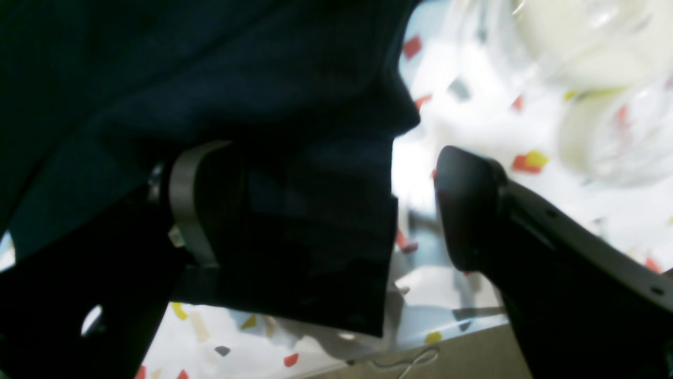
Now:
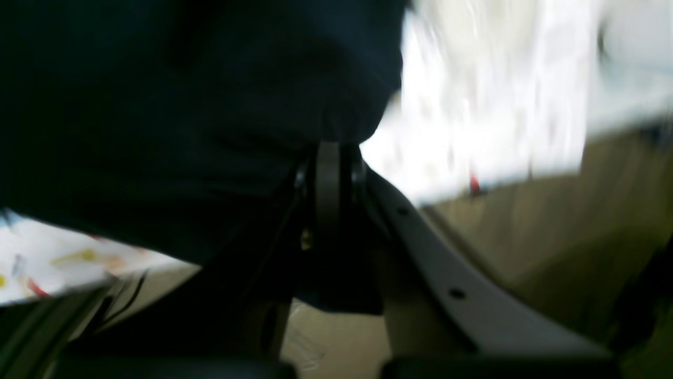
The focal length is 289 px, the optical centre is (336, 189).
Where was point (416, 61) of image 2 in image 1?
[479, 54]
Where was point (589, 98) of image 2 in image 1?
out of view
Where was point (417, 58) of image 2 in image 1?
[480, 48]
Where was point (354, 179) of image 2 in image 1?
on the gripper
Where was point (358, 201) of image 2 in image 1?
on the gripper
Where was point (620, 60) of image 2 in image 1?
out of view
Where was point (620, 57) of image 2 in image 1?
out of view
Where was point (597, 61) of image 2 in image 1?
out of view
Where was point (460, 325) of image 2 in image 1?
on the gripper
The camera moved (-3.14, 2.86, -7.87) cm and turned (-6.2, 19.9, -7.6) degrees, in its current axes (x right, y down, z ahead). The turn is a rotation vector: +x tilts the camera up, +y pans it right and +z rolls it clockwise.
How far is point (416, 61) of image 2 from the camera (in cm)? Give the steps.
Same point in image 1: (479, 54)
Lens distortion: small
Corrected for the turn = (479, 54) rotated by (6.2, -19.9, 7.6) degrees = (390, 44)
Disparity in x = 390 - 416 = -26 px
Pixels from centre = 390 - 336 = 54 px
Depth = (focal length · move right - pixels from centre · move ahead) / disparity = (289 · (-3.14) - 54 · (-7.87)) / (-26) = (-907.46 - (-424.98)) / (-26) = -482.48 / (-26) = 18.6 cm
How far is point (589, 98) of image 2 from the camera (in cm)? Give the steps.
Same point in image 1: out of view, so can't triangulate
Depth by eye ≈ 22.2 cm
